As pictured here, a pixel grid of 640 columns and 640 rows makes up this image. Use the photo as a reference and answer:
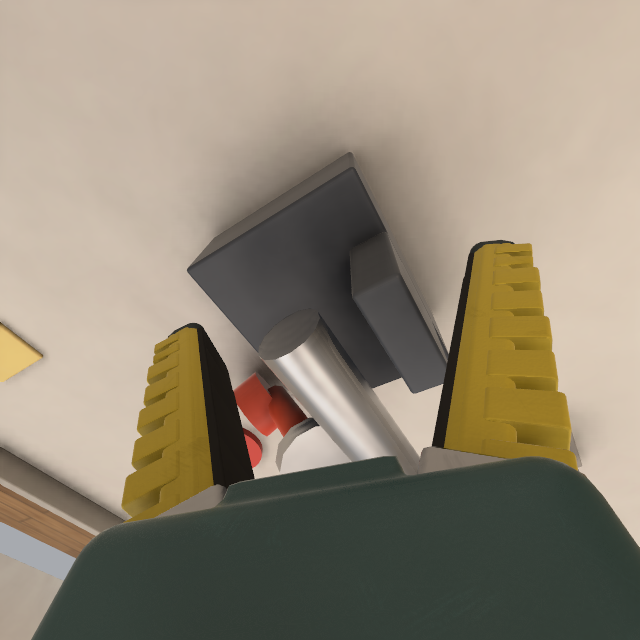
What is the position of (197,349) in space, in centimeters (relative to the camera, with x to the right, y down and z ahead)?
(-4.5, 1.1, 12.5)

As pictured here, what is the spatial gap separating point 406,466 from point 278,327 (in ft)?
0.310

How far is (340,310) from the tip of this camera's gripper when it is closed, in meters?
0.047

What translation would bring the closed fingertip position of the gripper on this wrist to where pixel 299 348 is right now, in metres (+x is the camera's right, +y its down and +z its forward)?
(-0.014, 0.012, -0.014)

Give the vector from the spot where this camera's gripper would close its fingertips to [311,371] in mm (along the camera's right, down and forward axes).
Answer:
(-9, 22, -9)

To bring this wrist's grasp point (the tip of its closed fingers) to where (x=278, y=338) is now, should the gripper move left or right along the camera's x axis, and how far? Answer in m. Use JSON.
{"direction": "left", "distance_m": 0.023}

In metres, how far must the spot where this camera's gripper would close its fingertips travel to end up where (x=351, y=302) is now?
0.045

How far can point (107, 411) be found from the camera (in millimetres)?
318

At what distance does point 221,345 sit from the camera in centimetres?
26.7

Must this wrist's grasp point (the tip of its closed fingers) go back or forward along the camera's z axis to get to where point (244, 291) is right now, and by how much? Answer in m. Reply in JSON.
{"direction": "forward", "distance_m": 0.043}

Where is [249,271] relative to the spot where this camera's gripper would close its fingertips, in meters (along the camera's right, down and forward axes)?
(-0.042, -0.023, 0.036)

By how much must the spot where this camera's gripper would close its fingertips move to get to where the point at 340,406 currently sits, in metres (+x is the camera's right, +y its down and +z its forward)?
(0.003, 0.038, 0.001)

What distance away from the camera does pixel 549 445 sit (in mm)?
60

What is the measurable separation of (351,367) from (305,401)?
0.024 m

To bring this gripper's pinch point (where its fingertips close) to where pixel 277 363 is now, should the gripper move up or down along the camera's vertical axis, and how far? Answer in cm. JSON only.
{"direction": "down", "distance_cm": 1.8}

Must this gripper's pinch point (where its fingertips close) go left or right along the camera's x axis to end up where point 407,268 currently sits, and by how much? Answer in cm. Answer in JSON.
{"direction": "right", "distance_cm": 4.3}

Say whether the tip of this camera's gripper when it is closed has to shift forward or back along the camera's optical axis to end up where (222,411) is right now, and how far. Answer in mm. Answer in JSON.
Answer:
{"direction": "back", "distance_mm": 38}

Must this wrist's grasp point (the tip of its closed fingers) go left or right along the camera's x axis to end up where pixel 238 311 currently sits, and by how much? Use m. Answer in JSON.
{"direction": "left", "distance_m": 0.052}

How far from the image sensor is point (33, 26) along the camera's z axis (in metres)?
0.163
